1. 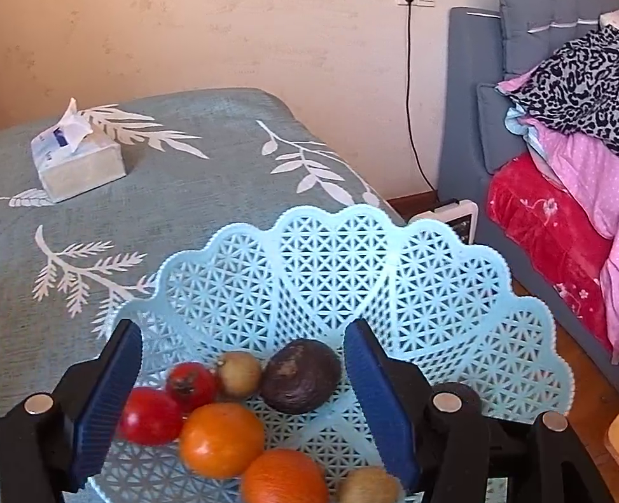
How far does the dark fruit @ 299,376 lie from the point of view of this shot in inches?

7.1 inches

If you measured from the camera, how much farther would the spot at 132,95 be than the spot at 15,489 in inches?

38.9 inches

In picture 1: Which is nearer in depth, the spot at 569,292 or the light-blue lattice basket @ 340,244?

the light-blue lattice basket @ 340,244

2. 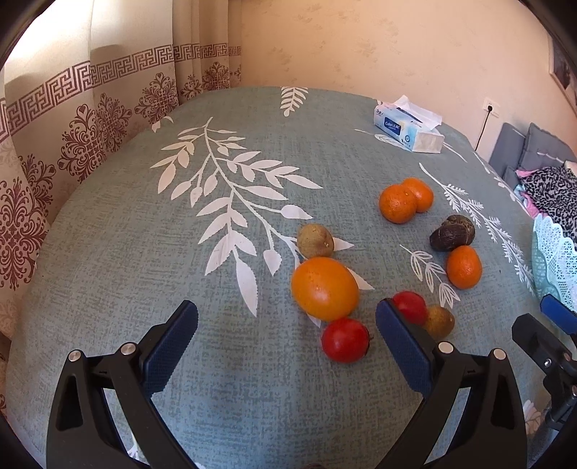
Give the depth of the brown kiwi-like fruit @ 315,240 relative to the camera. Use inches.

6.2 inches

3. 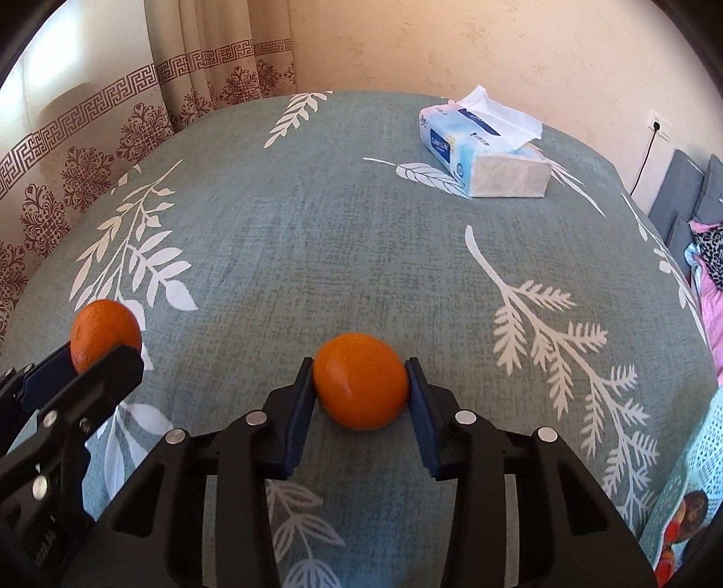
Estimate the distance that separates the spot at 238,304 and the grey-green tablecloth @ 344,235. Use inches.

3.2 inches

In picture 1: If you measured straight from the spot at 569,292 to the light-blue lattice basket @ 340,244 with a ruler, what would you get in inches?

45.6 inches

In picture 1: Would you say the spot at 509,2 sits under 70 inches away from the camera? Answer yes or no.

yes

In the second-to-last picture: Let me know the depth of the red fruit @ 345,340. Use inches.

4.2 inches

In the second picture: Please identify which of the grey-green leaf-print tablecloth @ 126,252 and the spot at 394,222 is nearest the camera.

the grey-green leaf-print tablecloth @ 126,252

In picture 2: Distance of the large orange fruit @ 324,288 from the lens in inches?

4.8 inches

